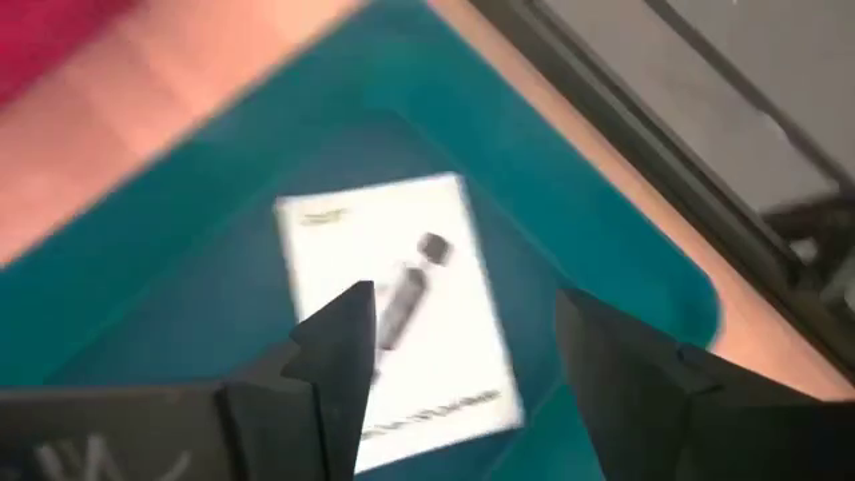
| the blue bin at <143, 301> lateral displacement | left: 0.133m |
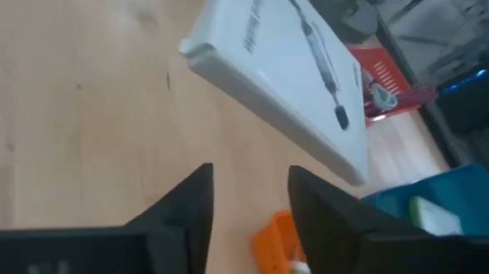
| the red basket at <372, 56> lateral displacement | right: 0.225m |
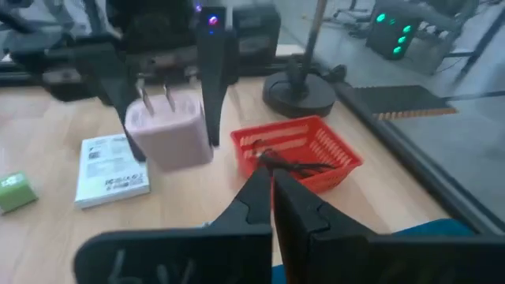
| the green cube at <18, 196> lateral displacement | left: 0.280m |
